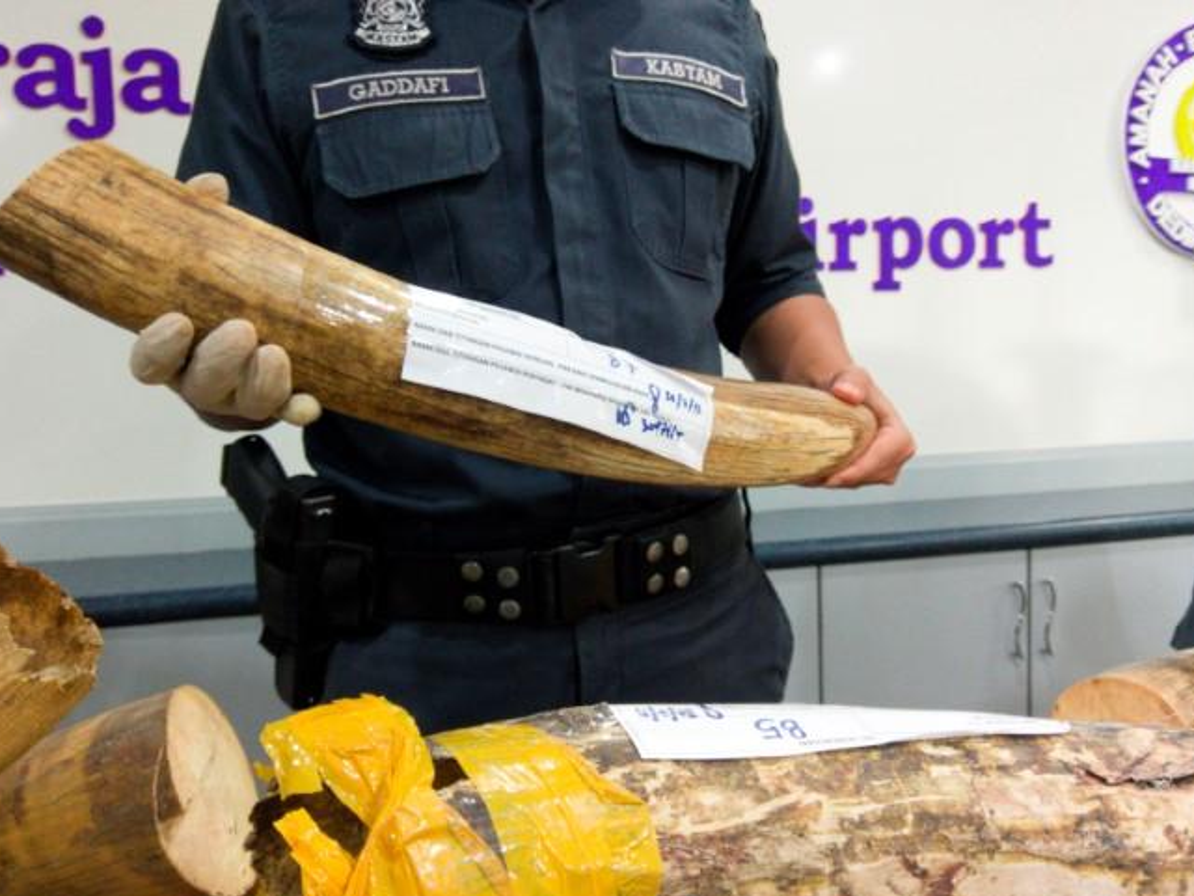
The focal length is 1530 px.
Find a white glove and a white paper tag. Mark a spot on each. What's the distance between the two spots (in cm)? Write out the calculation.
White glove: at (222, 360), depth ≈ 73.8 cm
White paper tag: at (803, 727), depth ≈ 73.0 cm
Gap in the image plane ≈ 32.9 cm
Depth gap = 73.8 - 73.0 = 0.8 cm
Total distance = √(gap in the image plane² + depth gap²) = √(32.9² + 0.8²) = 32.9 cm
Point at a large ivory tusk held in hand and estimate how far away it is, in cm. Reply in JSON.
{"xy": [351, 323], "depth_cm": 76.0}
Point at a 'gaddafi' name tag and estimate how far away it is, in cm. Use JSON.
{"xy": [397, 90], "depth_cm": 93.1}
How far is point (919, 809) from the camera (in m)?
0.705
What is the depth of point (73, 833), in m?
0.679
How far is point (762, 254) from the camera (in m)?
1.098
